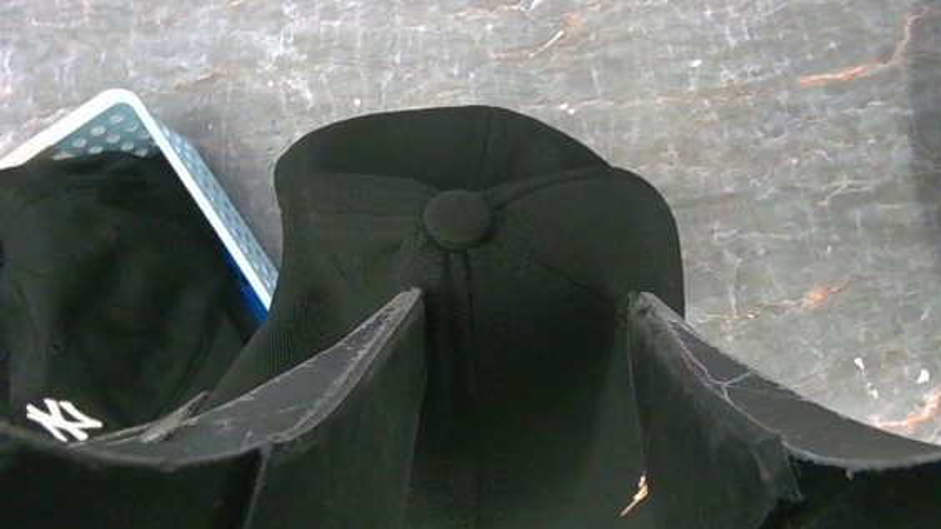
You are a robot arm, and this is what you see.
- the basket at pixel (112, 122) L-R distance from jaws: left 28.7 cm
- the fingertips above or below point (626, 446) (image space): above
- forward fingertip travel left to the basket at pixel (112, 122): 26.4 cm
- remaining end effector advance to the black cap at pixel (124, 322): 12.1 cm
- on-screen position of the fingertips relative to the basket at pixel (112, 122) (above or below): below
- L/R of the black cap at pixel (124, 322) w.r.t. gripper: left
